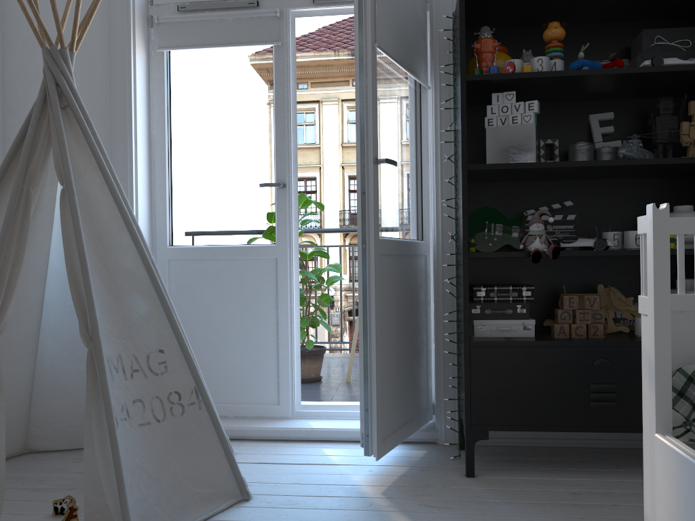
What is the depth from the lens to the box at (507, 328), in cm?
222.8
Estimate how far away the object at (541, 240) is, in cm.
202.9
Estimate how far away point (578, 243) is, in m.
2.104
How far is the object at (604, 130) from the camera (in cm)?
230.4
